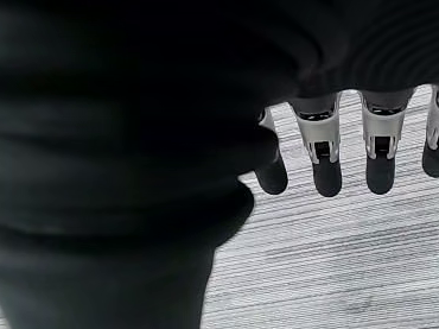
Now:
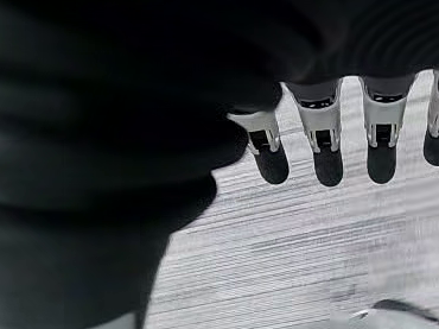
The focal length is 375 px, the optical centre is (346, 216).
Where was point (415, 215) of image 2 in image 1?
[436, 227]
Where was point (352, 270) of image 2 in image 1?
[369, 281]
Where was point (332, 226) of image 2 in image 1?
[349, 235]
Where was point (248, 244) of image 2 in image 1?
[262, 250]
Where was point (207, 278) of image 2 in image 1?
[221, 284]
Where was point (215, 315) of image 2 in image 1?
[229, 322]
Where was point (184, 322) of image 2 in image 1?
hidden
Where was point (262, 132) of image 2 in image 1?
moved
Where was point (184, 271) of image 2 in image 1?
hidden
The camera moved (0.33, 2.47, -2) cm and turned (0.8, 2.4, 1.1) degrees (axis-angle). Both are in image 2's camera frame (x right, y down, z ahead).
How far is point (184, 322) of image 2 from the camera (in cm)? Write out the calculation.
Match in image 1: hidden, so can't triangulate
Depth by eye ≈ 68.1 cm
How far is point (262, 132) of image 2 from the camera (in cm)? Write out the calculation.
Match in image 1: it moved, so can't triangulate
Depth by eye ≈ 16.3 cm
